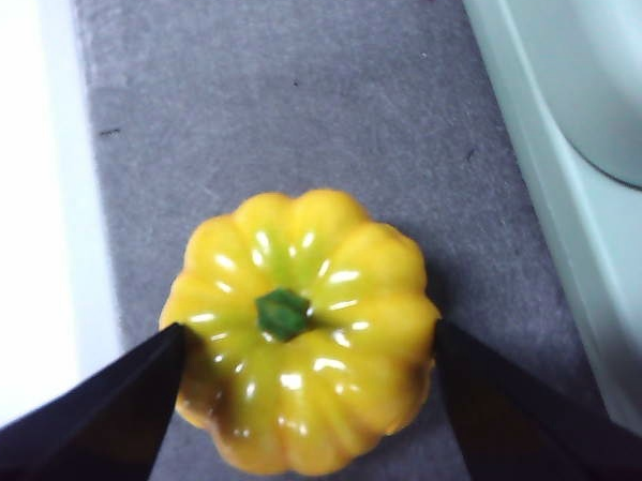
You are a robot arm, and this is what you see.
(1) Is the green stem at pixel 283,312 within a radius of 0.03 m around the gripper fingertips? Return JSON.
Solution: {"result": true}
